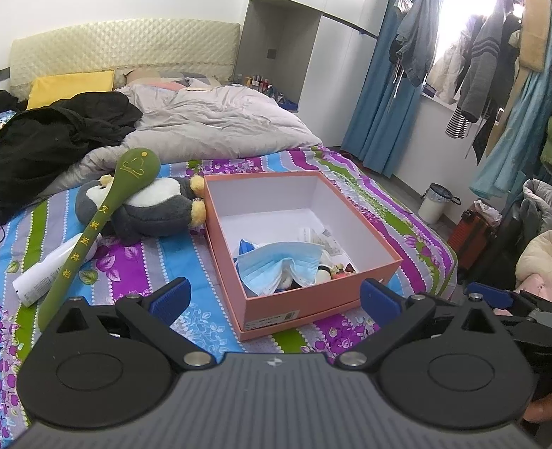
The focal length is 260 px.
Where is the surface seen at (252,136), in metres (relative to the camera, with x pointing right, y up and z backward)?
(-0.090, 0.331, -0.961)

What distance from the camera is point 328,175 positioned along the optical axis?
0.940 m

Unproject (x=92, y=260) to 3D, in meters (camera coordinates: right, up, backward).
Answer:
(-0.381, -0.077, -0.450)

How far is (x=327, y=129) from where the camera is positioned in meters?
2.383

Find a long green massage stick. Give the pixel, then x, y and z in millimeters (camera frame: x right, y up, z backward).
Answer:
(85, 239), at (-356, -30, -402)

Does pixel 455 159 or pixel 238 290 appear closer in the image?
pixel 238 290

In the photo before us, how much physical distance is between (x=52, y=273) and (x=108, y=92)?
0.851 m

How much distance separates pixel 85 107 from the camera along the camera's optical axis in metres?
0.732

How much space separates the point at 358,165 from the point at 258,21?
167.4cm

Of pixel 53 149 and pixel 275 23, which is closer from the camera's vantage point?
pixel 53 149

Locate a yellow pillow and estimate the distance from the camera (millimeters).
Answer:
[68, 85], 1133 millimeters

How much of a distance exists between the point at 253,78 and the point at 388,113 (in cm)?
123.8

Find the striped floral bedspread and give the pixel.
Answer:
(135, 265)

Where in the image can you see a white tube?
(47, 275)

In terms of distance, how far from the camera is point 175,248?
21.27 inches

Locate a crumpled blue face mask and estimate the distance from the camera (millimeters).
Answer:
[280, 265], 460 millimeters

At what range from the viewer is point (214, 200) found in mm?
619

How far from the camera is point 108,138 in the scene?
0.652 m

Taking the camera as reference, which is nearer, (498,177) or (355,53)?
(498,177)

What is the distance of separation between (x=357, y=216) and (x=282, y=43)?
207.4cm

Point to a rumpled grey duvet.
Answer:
[213,123]

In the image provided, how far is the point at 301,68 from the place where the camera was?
73.10 inches

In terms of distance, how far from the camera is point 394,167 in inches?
92.68
